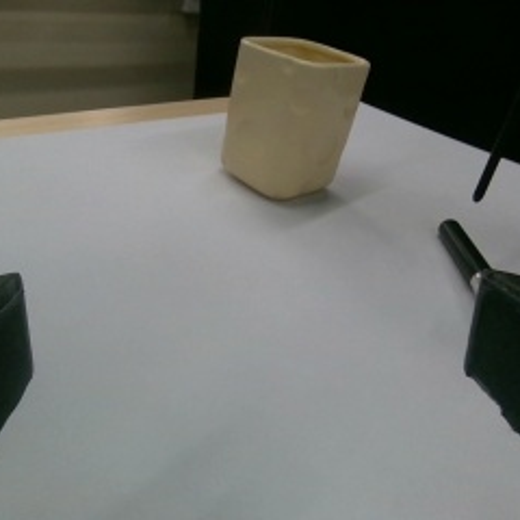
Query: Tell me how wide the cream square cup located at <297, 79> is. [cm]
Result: Looks like 9.7 centimetres.
